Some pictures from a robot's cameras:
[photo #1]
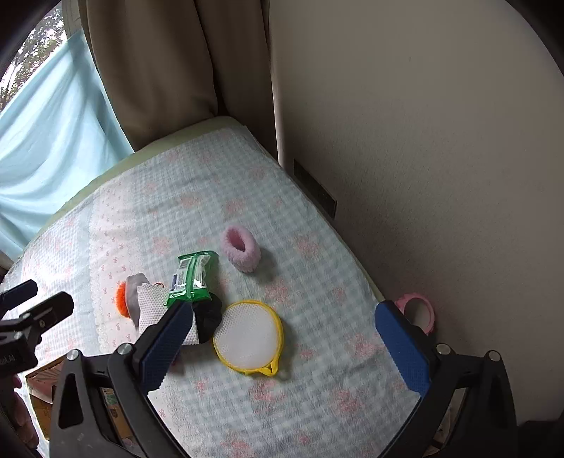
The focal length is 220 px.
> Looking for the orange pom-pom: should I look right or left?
left
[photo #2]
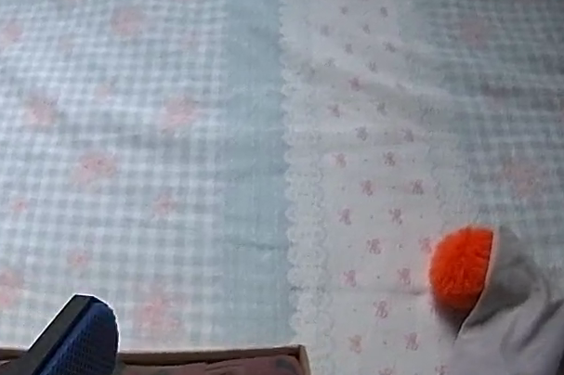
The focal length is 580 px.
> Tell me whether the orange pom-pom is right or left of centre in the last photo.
right
